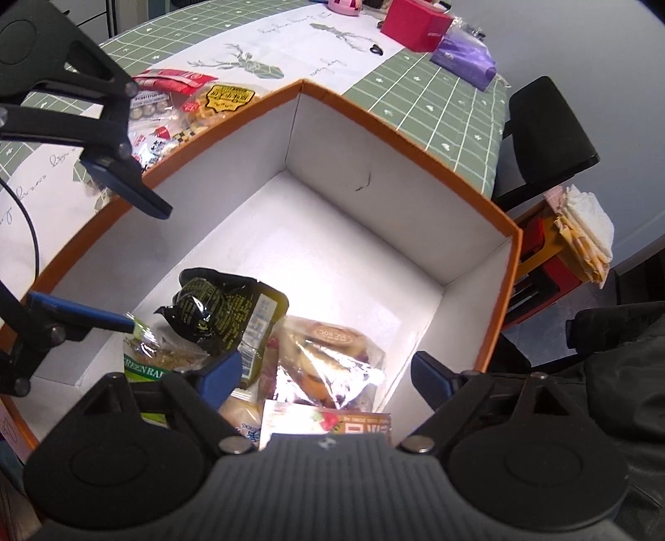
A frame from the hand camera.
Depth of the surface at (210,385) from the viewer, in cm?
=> Roughly 9.9 centimetres.
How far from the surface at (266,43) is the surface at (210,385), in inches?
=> Close to 22.7 inches.
